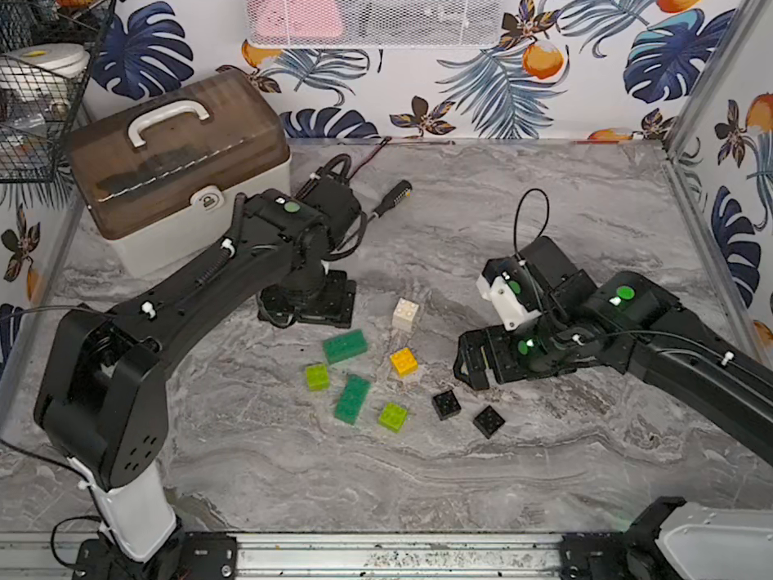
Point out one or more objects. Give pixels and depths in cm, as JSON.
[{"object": "pink triangle card", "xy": [304, 9], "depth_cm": 88.8}, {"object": "black yellow screwdriver", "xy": [404, 189], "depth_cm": 113.0}, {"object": "white round object in basket", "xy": [33, 69], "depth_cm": 80.7}]
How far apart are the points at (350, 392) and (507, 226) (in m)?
0.427
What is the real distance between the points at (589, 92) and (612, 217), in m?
0.246
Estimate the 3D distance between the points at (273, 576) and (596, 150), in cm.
95.2
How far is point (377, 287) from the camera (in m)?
1.020
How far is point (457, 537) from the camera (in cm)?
78.9
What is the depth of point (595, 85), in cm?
115.1
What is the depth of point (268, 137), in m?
0.981
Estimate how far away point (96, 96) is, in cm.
117.6
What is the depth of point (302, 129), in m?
1.257
